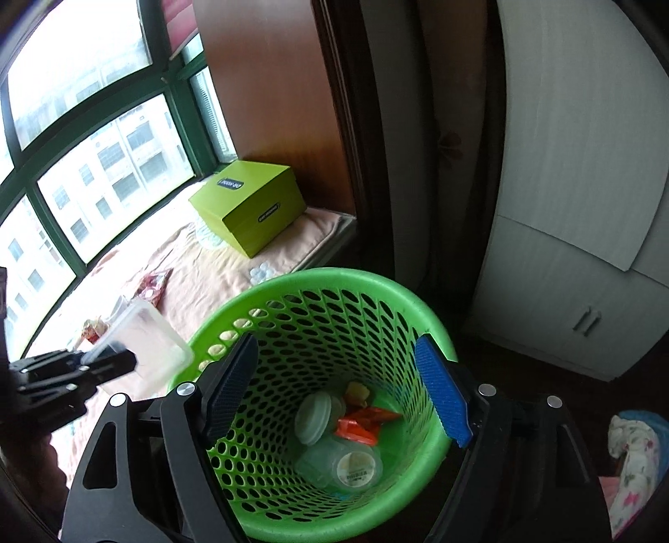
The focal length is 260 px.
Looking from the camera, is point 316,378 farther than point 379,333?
Yes

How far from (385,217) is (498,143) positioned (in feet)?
1.08

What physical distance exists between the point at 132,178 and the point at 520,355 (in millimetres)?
1510

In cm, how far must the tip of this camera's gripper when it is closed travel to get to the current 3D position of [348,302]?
15.8

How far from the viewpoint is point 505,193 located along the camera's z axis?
0.42 meters

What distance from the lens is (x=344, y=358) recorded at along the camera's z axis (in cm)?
36.1

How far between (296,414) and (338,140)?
42.8 cm

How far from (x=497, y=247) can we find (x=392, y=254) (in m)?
0.26

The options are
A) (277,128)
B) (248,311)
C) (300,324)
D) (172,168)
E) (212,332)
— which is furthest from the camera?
(172,168)

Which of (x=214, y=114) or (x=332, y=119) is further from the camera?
(x=214, y=114)

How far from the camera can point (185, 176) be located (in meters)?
0.83

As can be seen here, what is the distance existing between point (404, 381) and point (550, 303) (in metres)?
0.51

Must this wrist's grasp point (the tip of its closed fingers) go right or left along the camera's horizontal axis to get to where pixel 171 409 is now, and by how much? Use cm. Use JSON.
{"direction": "left", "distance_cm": 5.1}

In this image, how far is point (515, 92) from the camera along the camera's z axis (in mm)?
276

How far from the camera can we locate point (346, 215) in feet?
1.40

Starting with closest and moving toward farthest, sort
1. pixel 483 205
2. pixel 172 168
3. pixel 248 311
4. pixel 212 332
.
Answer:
pixel 212 332
pixel 248 311
pixel 483 205
pixel 172 168

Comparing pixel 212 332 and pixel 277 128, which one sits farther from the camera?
pixel 277 128

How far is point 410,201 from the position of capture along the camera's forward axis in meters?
0.55

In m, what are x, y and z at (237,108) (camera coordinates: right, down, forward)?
(-0.191, -0.311, 0.399)

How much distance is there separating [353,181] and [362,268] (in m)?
0.17

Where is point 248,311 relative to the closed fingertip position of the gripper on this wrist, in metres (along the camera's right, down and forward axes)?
(-0.105, 0.013, 0.161)

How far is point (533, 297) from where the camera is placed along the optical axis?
1.714ft

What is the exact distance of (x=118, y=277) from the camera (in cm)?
48.4

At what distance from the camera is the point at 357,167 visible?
1.198ft

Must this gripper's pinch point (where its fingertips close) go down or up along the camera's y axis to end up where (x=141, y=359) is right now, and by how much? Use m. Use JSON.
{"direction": "down", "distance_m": 0.030}

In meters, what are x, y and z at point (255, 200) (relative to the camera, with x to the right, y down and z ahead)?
(-0.121, -0.104, 0.362)

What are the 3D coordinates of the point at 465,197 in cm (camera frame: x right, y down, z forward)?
(33.7, -18.9, 59.6)
